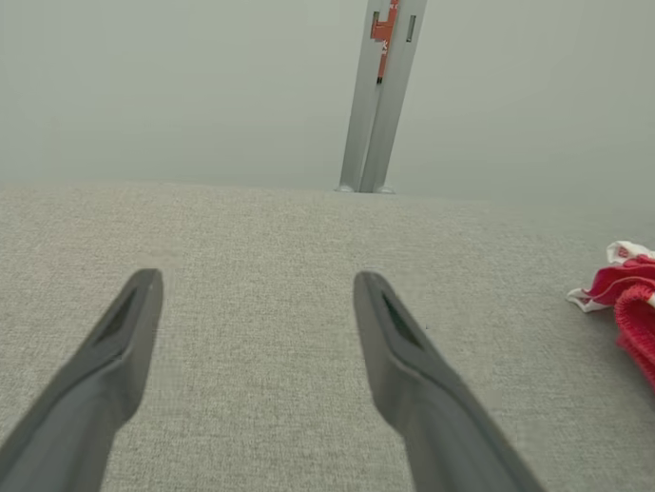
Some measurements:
Q: Can you see the back wall?
A: yes
Q: What's the camera's distance to the spot at 266,77? Give it in metres.
A: Depth: 0.687 metres.
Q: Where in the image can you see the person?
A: I'd need a view that shows the person, and this one doesn't.
Q: What's the distance to the spot at 379,161 from the camera position? Give it in metres.
A: 0.787 metres or so.
